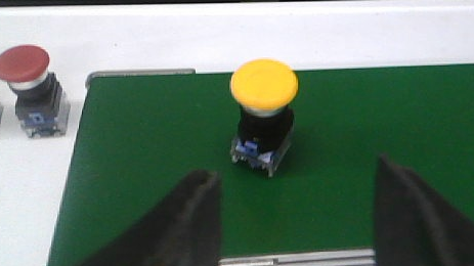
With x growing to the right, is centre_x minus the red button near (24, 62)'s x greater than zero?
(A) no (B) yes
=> B
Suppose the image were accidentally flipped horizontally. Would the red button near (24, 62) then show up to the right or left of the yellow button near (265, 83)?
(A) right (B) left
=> A
